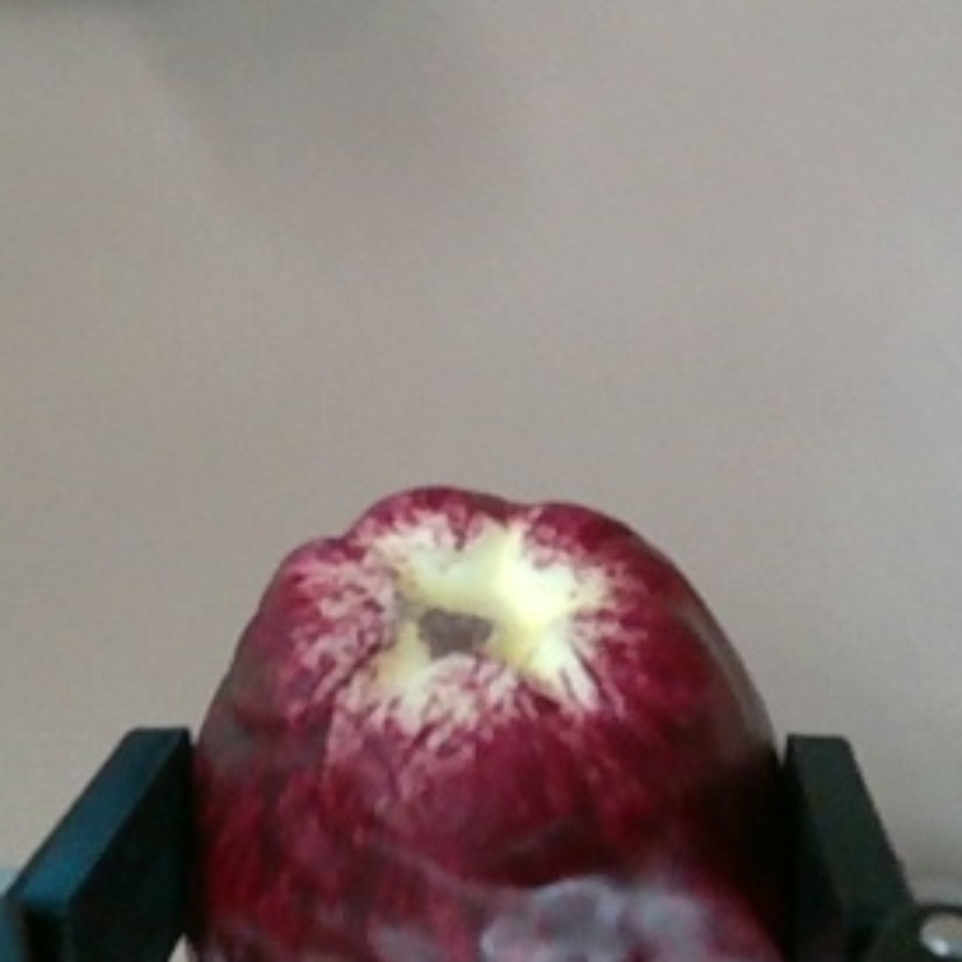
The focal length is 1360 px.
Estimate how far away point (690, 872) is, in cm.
13.3
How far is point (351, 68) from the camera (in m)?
0.348
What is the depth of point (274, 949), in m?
0.137
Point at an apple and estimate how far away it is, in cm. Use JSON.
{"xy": [484, 925], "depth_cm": 12.9}
